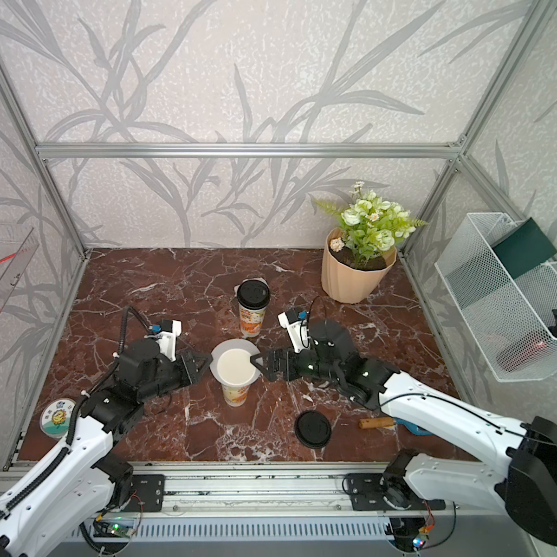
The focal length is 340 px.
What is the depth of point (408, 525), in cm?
83.0
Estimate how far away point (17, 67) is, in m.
0.811
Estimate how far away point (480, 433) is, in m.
0.455
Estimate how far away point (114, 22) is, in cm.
75.1
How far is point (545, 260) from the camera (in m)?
0.691
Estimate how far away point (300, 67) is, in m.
0.823
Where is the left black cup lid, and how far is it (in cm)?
(251, 294), 88.1 cm
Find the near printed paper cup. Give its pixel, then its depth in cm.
(252, 320), 92.0 cm
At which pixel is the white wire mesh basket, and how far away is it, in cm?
(521, 311), 64.5 cm
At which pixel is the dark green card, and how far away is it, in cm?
(520, 250), 74.0 cm
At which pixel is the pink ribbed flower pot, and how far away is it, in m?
(344, 281), 0.981 m
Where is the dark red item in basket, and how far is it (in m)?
(529, 348), 0.628 m
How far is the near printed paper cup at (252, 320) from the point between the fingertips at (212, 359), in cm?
19.4
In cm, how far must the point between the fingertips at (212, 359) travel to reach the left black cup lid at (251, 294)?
20.4
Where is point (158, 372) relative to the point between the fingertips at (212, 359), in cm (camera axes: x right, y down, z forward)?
-10.1, 0.1, -10.6
